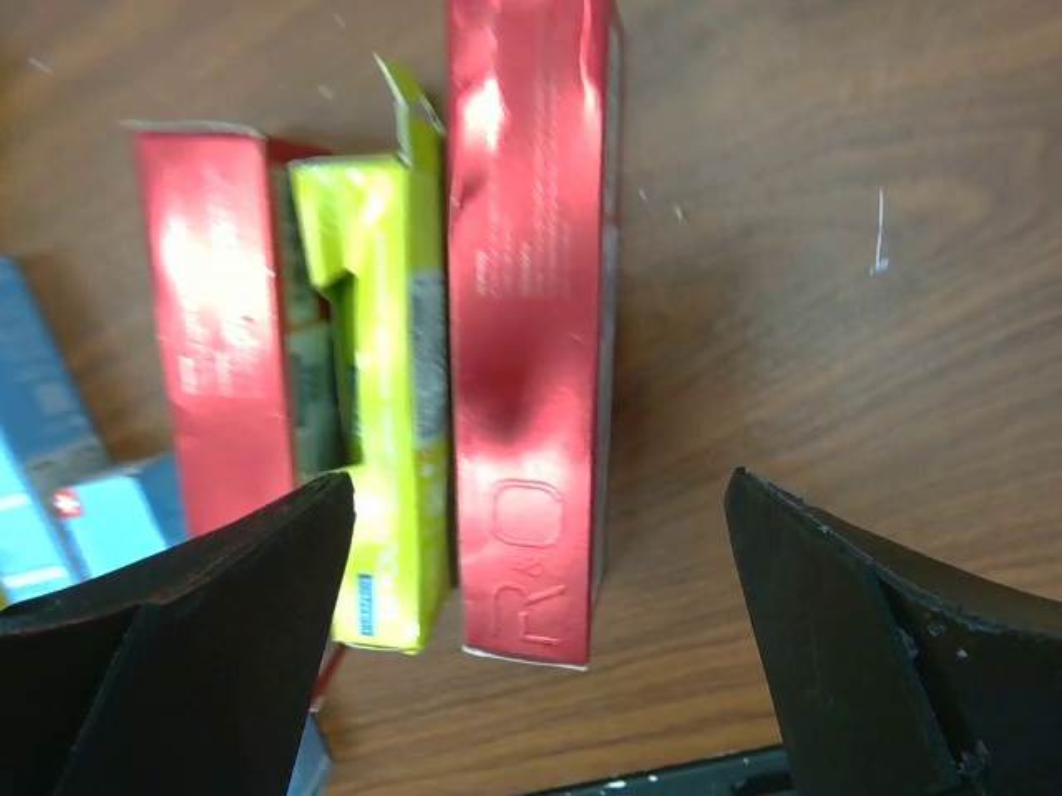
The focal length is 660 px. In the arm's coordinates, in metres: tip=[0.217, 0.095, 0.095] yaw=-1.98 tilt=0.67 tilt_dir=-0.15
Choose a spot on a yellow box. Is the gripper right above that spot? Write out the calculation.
Yellow box: pixel (370, 211)
Going straight down, the gripper lands at: (561, 449)
Gap right in the picture ~ -0.056 m
Gap up in the picture ~ 0.064 m
Picture right, in the arm's axes = (cos(yaw), sin(yaw)) = (cos(-1.98), sin(-1.98)) = (-0.398, -0.917)
Picture up, in the arm's axes = (-sin(yaw), cos(yaw)) = (0.917, -0.398)
Move = gap right * picture right + gap up * picture up = -0.056 * (-0.398, -0.917) + 0.064 * (0.917, -0.398) = (0.081, 0.026) m
Goal = tip + move = (0.217, 0.095) + (0.081, 0.026) = (0.298, 0.121) m
Distance to move = sqrt(0.081**2 + 0.026**2) = 0.085 m
Lined up (within 0.02 m)? 0.085 >= 0.02, so no
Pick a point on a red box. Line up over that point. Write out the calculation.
Red box: pixel (241, 319)
Going straight down, the gripper lands at: (561, 449)
Gap right in the picture ~ -0.094 m
Gap up in the picture ~ 0.035 m
Picture right, in the arm's axes = (cos(yaw), sin(yaw)) = (cos(-1.98), sin(-1.98)) = (-0.398, -0.917)
Picture up, in the arm's axes = (-sin(yaw), cos(yaw)) = (0.917, -0.398)
Move = gap right * picture right + gap up * picture up = -0.094 * (-0.398, -0.917) + 0.035 * (0.917, -0.398) = (0.070, 0.072) m
Goal = tip + move = (0.217, 0.095) + (0.070, 0.072) = (0.287, 0.167) m
Distance to move = sqrt(0.070**2 + 0.072**2) = 0.100 m
Lined up already (within 0.02 m)? 0.100 >= 0.02, so no
